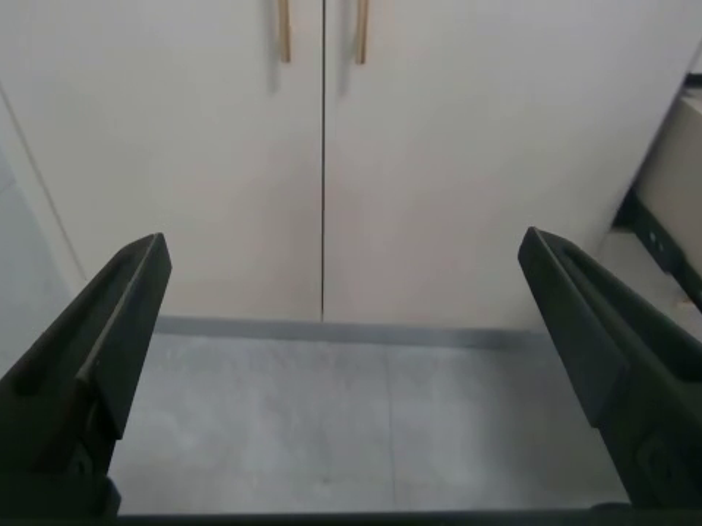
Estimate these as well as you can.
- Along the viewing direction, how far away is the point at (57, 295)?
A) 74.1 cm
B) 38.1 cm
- A
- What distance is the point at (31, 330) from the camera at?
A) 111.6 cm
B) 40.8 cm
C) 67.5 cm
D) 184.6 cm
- C
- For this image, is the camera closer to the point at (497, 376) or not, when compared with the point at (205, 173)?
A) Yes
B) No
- B
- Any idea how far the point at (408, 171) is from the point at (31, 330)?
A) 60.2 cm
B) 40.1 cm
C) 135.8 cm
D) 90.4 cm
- A
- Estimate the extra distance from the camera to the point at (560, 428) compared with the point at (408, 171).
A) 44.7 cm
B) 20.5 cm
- B
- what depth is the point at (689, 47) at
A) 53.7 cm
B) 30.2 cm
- A
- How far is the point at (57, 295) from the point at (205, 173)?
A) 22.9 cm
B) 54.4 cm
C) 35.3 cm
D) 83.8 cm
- C
